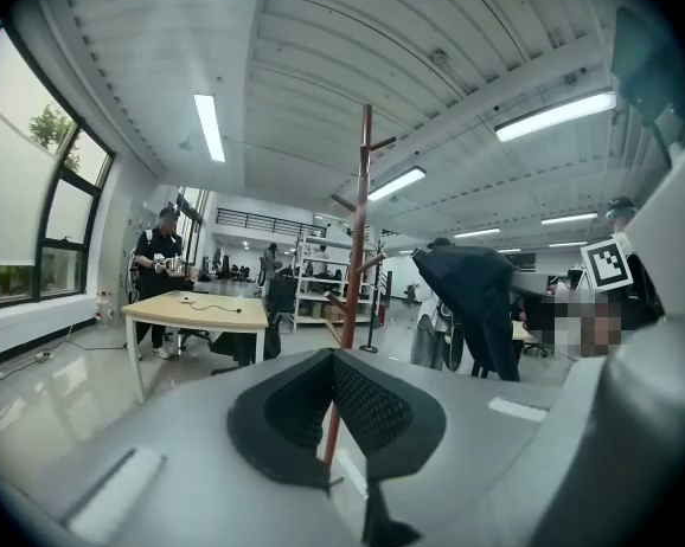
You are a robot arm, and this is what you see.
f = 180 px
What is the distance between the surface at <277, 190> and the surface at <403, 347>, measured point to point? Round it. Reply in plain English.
It comes to 4.0 meters.
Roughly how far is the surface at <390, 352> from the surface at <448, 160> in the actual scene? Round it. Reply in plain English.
Roughly 3.0 meters.
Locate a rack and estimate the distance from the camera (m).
<362, 224>, 0.5 meters
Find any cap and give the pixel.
<474, 301>
